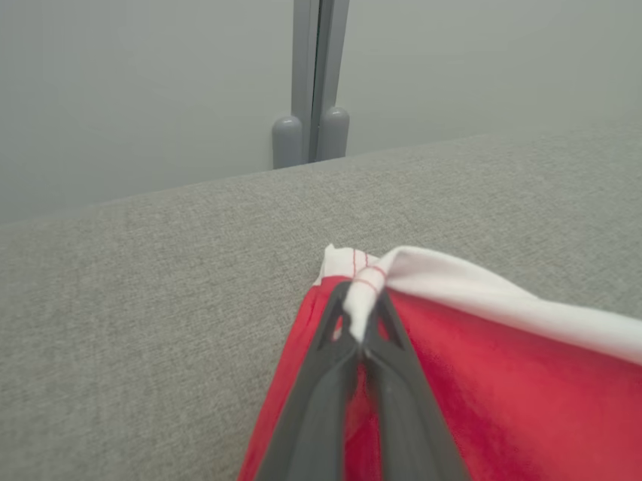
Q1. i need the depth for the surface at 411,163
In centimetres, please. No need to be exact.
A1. roughly 24 cm

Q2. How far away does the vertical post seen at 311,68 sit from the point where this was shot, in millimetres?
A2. roughly 470 mm

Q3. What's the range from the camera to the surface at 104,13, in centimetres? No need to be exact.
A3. roughly 34 cm

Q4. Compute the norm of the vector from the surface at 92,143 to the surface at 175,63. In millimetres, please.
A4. roughly 122 mm

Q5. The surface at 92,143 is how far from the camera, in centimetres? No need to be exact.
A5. roughly 42 cm

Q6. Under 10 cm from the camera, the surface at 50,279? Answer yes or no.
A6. no

